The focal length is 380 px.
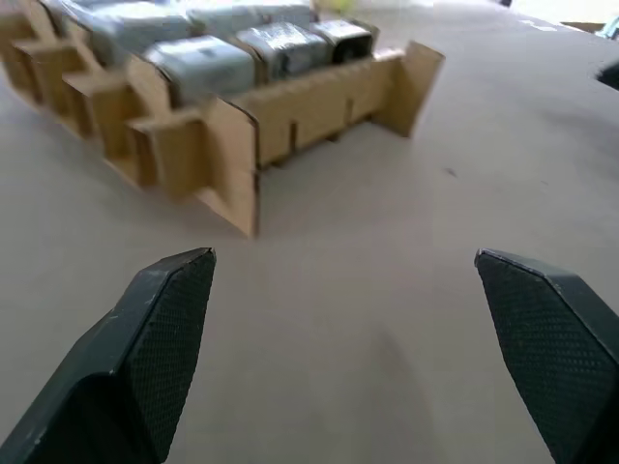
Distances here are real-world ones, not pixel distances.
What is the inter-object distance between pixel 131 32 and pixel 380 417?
7.42 inches

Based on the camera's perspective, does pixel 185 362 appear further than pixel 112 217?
No

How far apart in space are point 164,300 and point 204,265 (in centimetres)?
2.3

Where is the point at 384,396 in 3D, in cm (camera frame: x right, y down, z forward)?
(2.0, 4.2, 9.8)

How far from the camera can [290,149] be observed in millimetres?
182

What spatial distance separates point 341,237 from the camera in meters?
0.16

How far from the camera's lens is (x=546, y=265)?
80 mm

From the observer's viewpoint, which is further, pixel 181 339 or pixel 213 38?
pixel 213 38

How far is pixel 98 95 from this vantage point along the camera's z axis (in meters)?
0.16

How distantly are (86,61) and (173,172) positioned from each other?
83 mm

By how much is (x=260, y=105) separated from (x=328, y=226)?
0.188ft

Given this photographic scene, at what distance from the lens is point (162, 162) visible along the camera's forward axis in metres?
0.15

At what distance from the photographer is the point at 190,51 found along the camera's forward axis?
163 millimetres

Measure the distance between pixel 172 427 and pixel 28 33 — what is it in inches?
8.96

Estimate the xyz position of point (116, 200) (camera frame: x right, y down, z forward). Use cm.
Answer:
(-8.4, -1.4, 16.5)

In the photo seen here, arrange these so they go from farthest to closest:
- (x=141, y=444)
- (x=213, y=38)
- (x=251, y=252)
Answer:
(x=213, y=38) → (x=251, y=252) → (x=141, y=444)

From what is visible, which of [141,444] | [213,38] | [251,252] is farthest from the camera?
[213,38]

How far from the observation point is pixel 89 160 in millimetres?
185

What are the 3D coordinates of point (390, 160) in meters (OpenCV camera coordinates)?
(0.045, -0.040, 0.211)

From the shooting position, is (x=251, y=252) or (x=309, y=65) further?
(x=309, y=65)

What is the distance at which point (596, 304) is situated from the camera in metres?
0.07

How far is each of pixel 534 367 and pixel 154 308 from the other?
7.4 cm

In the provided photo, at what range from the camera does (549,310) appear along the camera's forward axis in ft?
0.23
